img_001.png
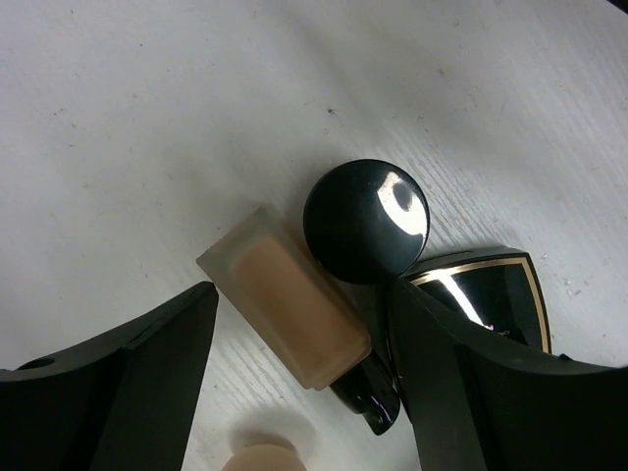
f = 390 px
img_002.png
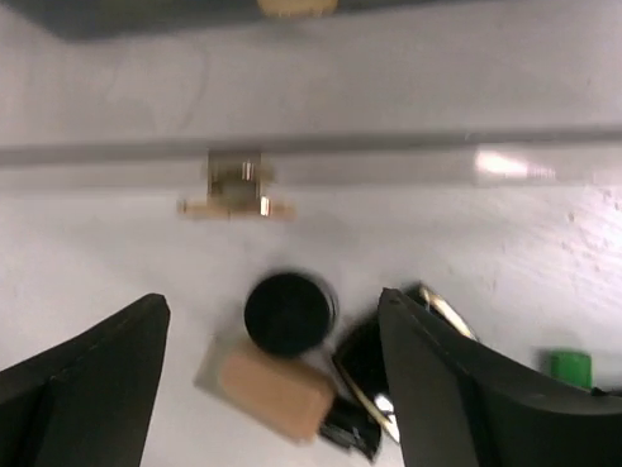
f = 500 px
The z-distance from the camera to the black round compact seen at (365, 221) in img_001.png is 0.14 m.
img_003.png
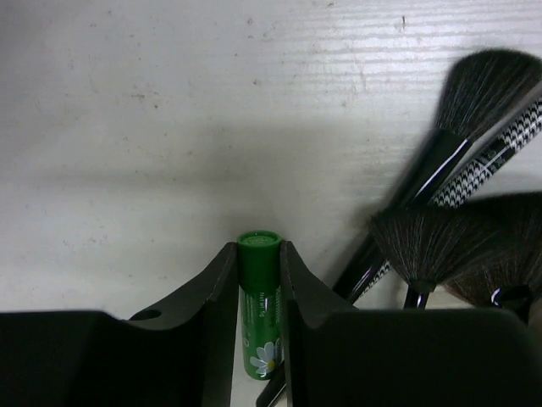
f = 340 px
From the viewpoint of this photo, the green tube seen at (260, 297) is 0.14 m away.
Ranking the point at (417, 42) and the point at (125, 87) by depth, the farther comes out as the point at (125, 87).
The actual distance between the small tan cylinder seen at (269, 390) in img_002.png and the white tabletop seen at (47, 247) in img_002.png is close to 0.18 m.
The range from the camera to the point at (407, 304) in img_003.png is 0.14 m.
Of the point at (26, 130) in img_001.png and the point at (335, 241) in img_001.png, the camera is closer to the point at (335, 241) in img_001.png.
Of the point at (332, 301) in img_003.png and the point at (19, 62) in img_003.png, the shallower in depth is the point at (332, 301) in img_003.png.
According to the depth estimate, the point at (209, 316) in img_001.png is 0.14 m from the camera.
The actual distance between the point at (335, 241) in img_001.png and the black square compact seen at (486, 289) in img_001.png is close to 0.07 m.
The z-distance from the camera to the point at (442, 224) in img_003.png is 0.13 m.
